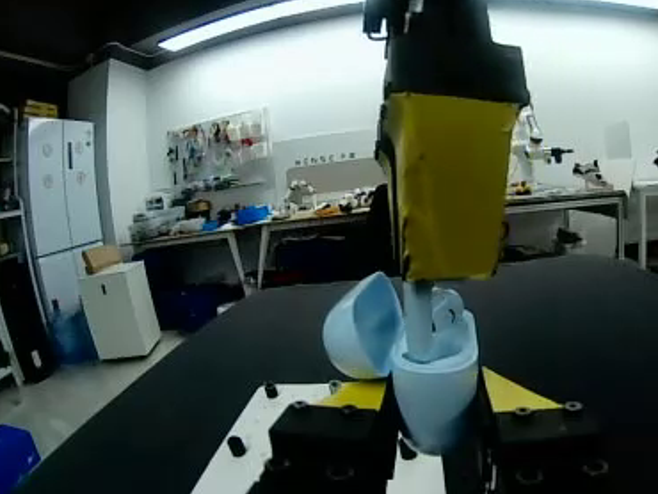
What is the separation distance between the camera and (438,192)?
69mm

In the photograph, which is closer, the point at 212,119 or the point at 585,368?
the point at 585,368

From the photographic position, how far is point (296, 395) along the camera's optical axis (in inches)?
12.23

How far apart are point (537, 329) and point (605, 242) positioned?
292.0cm

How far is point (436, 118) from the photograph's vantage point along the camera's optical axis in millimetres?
63

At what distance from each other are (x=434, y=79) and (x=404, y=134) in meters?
0.01

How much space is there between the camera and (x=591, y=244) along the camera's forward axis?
2.54m

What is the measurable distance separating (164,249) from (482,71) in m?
3.51

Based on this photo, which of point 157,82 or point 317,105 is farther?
point 157,82

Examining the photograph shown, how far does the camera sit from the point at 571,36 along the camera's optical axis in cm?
235.4

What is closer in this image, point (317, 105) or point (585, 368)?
point (585, 368)

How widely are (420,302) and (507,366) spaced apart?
0.868 ft

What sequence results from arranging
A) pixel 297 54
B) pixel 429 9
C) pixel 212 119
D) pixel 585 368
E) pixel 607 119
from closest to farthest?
pixel 429 9, pixel 585 368, pixel 607 119, pixel 297 54, pixel 212 119

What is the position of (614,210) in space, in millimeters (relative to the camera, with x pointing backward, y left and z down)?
(-1903, -1816, -230)

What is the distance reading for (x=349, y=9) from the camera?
2848mm

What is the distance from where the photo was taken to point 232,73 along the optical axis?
324.4 centimetres

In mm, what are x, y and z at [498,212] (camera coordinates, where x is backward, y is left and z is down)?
(-69, -33, -7)

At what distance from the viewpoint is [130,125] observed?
3.35 m

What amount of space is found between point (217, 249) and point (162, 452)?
10.453 ft

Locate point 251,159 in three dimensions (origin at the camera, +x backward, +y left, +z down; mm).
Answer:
(-3240, 714, -755)

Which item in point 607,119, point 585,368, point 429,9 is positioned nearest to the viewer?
point 429,9

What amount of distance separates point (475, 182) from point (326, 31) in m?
3.47

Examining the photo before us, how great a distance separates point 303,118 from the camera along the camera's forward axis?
311.1cm
